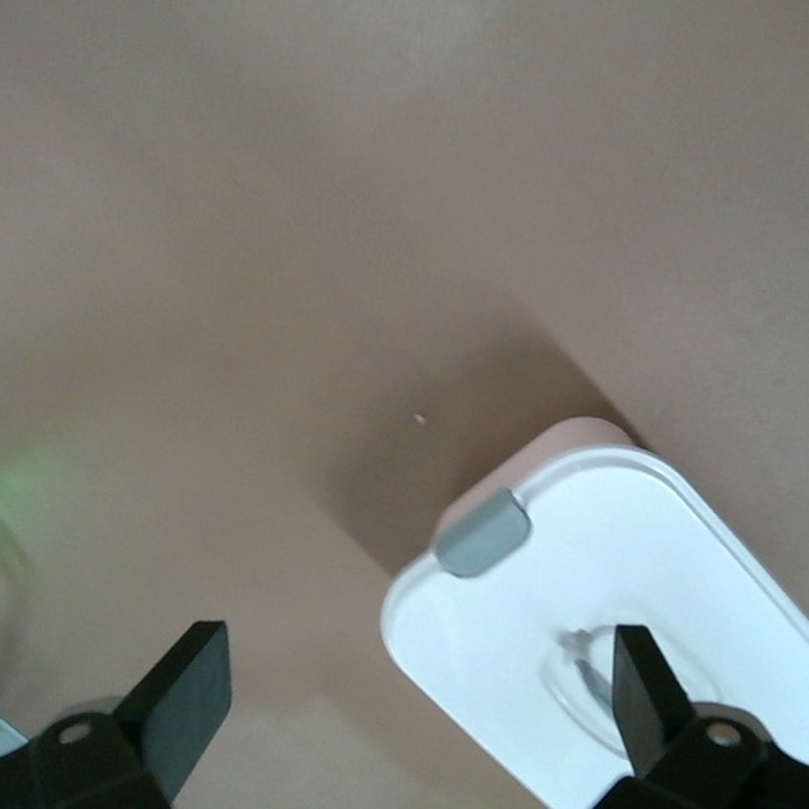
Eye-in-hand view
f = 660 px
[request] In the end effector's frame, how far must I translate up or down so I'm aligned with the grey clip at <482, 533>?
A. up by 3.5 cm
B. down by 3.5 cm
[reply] B. down by 3.5 cm
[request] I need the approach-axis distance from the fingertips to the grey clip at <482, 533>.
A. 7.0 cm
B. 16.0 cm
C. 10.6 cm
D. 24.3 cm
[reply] D. 24.3 cm
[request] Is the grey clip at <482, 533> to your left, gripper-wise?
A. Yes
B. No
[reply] B. No
